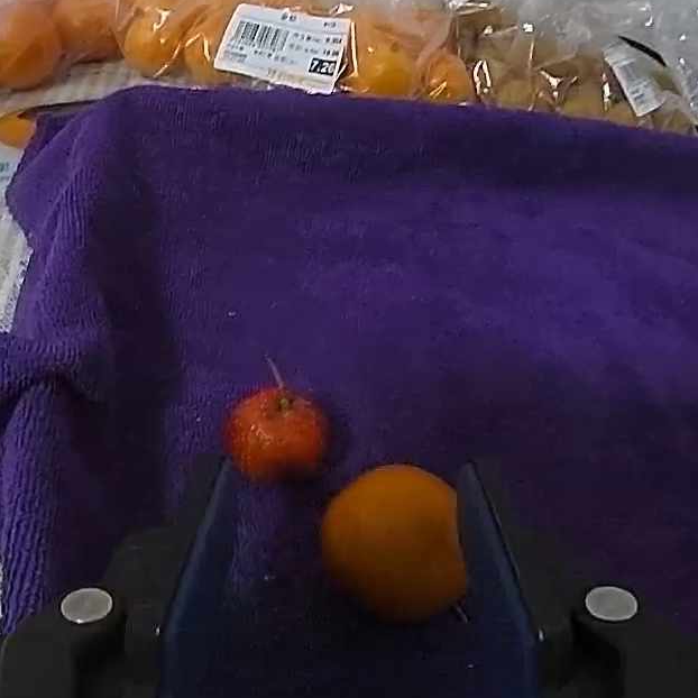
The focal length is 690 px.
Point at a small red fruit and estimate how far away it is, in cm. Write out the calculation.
Location: (277, 435)
Edge pixels: (223, 434), (329, 434)
Apparent span = 329 - 223 = 106 px
Physical span ≈ 2.4 cm
Distance from the camera = focal length * physical span / apparent span = 690 * 2.4 / 106 = 15.6 cm
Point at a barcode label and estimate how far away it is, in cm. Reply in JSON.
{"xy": [286, 48], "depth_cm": 29.6}
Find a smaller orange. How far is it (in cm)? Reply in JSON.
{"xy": [393, 542], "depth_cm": 12.9}
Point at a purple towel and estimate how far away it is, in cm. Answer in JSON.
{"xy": [471, 284], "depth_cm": 22.5}
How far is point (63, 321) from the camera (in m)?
0.144
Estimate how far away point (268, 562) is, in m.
0.145
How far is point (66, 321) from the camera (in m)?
0.144
